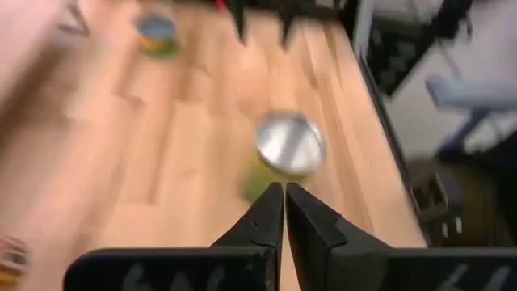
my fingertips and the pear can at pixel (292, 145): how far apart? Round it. Around 13 centimetres
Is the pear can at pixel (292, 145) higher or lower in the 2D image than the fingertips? Higher
